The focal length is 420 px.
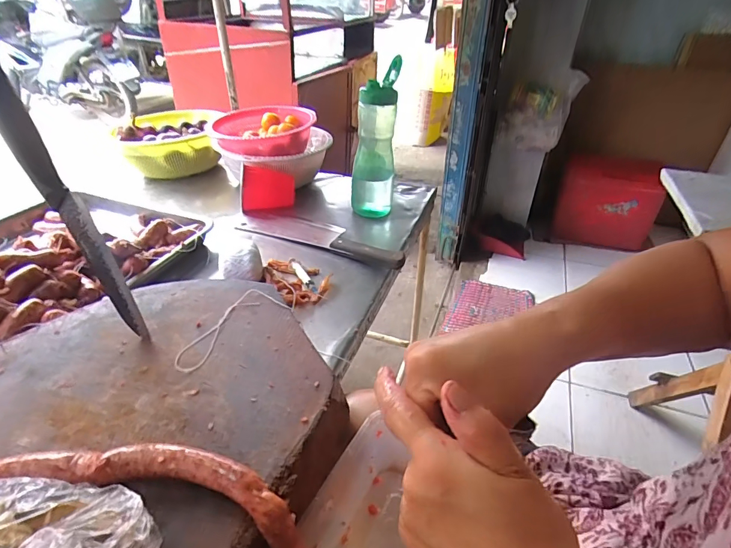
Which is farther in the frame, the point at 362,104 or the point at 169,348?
the point at 362,104

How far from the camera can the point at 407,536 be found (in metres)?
0.230

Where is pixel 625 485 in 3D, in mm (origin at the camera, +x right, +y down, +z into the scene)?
(242, 197, 388)

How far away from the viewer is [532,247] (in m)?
2.042

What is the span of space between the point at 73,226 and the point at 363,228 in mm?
513

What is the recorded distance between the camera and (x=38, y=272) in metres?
0.550

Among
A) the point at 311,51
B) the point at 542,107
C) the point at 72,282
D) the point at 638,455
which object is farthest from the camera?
the point at 311,51

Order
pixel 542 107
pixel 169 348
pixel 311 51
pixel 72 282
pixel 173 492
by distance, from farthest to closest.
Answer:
pixel 311 51
pixel 542 107
pixel 72 282
pixel 169 348
pixel 173 492

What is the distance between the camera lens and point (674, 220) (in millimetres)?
1942

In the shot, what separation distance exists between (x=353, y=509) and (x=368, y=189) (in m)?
0.618

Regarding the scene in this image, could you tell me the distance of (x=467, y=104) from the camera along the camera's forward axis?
154.9 centimetres

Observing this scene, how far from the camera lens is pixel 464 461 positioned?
0.208 m

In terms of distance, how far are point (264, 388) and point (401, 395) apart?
0.624 feet

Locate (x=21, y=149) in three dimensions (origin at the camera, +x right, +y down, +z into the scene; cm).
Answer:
(-28.2, -10.2, 34.1)

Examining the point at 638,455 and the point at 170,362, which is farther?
the point at 638,455

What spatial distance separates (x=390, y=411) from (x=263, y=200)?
730 mm

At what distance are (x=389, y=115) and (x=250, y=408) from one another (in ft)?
1.948

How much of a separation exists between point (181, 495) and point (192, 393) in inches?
3.84

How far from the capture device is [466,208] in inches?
77.07

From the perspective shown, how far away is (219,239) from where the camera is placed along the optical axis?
83.1 cm

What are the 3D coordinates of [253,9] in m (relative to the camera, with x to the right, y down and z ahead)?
(-0.592, -1.396, 2.197)

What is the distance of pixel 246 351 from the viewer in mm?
433

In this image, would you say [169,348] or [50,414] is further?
[169,348]
